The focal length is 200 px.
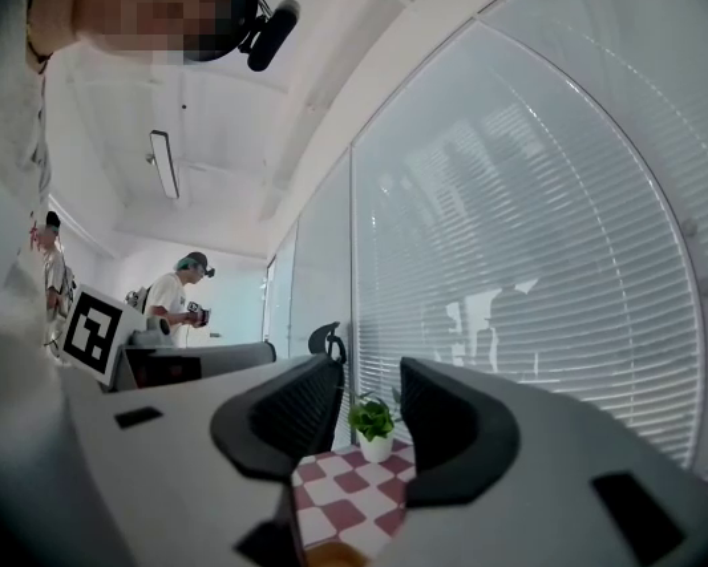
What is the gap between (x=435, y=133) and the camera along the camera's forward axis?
1.988ft

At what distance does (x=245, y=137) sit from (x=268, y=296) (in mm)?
2271

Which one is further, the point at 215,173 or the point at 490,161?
the point at 215,173

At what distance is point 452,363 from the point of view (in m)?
0.512

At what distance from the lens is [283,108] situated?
1.695m

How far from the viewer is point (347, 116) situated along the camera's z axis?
1.320 meters

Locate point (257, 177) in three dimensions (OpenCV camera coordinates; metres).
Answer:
(-1.482, -1.552, 2.620)

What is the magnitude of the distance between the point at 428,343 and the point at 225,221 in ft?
13.134

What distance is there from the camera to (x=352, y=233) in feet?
3.416

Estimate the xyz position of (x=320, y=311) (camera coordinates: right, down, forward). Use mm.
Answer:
(-210, 177, 1266)

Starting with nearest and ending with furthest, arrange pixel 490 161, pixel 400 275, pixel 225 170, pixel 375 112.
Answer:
pixel 490 161 → pixel 400 275 → pixel 375 112 → pixel 225 170

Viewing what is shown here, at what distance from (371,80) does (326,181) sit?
890 millimetres

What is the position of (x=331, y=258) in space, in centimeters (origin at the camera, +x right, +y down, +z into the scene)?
(-14.0, -15.4, 122.4)

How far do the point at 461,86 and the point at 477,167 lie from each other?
0.405 meters

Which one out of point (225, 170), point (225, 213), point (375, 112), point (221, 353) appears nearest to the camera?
point (221, 353)

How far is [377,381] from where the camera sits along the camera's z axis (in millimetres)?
766

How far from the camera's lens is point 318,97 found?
1.639m

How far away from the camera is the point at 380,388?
748 millimetres

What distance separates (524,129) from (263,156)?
9.558ft

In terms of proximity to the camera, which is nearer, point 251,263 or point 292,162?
point 292,162

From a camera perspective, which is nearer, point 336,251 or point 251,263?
point 336,251

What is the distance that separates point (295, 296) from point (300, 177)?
149.7 cm

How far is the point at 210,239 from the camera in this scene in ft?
10.400
